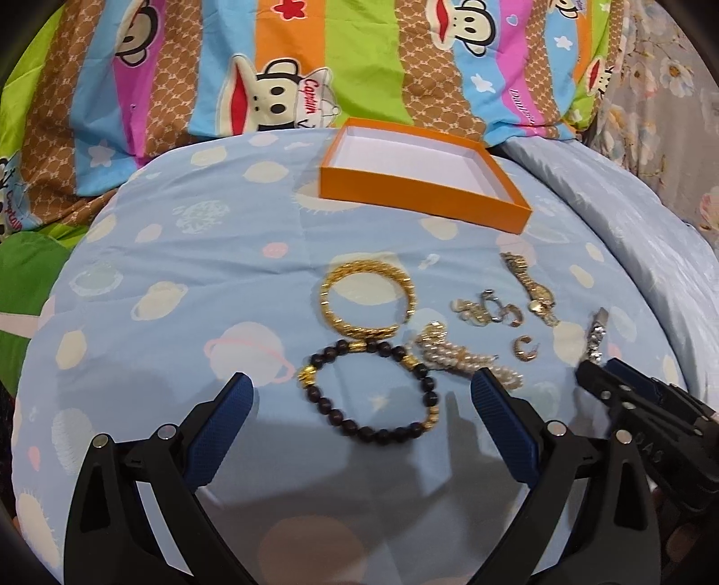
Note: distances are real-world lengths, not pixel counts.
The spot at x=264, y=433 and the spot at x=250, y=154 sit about 31.7 centimeters from each other.
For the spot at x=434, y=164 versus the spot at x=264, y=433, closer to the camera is the spot at x=264, y=433.
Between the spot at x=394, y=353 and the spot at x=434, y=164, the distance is 29.1 centimeters.
